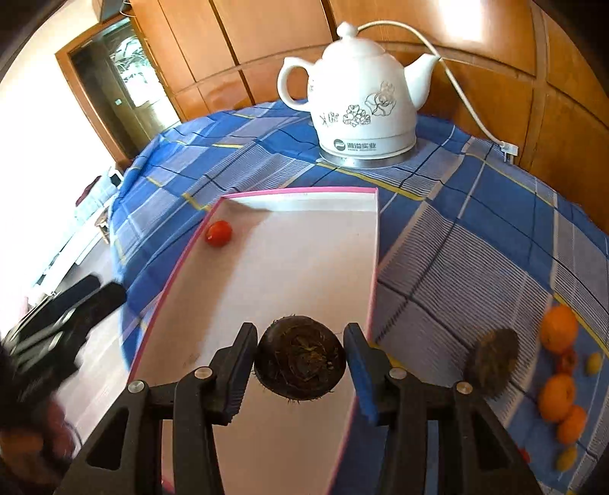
Query: How far off is the small red fruit at column 219, row 232 from whoever took this picture?
Result: around 24.5 centimeters
Query: Where along the depth axis is the surface at column 253, row 120, counting from the camera?
Result: around 52.5 centimeters
Query: please estimate depth for the surface at column 171, row 304
Result: around 20.9 centimeters
Query: For the log: distance between the surface at column 178, row 325 and the surface at column 253, row 120?
Result: around 54.4 centimeters
